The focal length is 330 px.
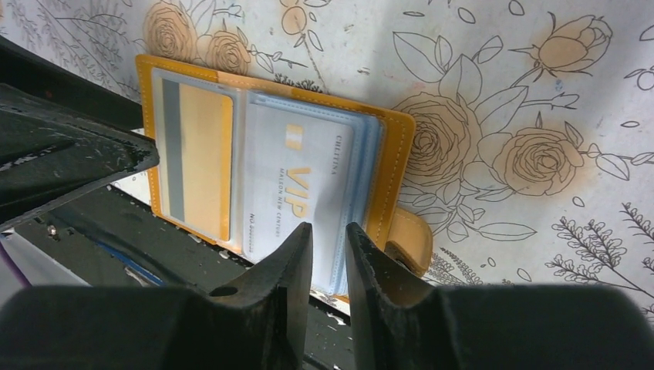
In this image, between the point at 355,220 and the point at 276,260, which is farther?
the point at 355,220

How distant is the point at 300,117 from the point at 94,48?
159 mm

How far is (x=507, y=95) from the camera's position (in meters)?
0.12

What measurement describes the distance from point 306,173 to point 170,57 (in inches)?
4.13

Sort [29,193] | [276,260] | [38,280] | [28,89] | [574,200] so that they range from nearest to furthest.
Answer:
[276,260]
[574,200]
[29,193]
[28,89]
[38,280]

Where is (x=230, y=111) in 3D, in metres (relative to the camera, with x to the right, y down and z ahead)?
(-0.050, -0.039, 0.168)

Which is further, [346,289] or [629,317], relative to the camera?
[346,289]

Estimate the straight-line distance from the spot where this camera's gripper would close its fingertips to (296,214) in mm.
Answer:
24

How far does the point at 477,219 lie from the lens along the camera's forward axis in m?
0.14

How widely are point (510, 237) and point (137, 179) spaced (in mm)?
231

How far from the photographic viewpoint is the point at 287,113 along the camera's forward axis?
15.0 centimetres

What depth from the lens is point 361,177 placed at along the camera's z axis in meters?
0.14

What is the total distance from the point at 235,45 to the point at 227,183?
71 millimetres

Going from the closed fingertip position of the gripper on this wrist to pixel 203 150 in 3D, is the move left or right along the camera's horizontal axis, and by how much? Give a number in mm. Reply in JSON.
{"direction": "left", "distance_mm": 68}

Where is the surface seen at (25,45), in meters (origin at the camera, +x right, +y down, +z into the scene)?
(-0.219, -0.104, 0.238)

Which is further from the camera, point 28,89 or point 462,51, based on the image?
point 28,89

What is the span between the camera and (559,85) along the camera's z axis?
11.2cm

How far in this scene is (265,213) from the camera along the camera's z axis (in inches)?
6.90

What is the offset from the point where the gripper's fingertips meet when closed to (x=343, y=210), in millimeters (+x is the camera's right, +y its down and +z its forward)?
(7, -9, 4)

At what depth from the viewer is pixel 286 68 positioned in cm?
15.4

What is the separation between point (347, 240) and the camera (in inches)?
5.18

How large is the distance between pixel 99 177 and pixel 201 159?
0.05 m

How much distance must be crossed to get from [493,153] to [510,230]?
0.108ft

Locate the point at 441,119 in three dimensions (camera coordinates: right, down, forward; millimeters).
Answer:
(44, -28, 132)

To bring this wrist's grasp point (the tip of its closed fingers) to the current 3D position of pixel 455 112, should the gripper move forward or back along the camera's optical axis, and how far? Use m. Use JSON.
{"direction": "back", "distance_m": 0.020}

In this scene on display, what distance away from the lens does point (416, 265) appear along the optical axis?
0.497 ft

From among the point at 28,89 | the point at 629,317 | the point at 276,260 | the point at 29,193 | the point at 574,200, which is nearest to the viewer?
the point at 629,317
